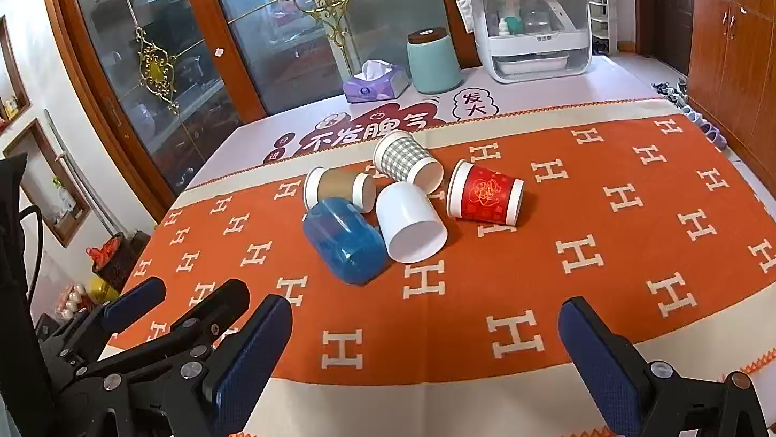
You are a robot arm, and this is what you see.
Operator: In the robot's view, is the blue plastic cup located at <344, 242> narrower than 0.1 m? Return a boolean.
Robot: True
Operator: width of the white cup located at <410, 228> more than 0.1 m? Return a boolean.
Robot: False
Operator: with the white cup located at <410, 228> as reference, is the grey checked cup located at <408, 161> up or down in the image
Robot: Up.
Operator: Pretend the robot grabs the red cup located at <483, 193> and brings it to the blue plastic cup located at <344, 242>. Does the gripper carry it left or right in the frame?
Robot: Left.
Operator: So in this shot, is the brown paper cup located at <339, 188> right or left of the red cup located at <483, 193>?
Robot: Left.
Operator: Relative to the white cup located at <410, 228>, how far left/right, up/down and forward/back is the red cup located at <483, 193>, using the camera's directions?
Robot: 0.080 m to the right; 0.037 m up; 0.014 m forward.
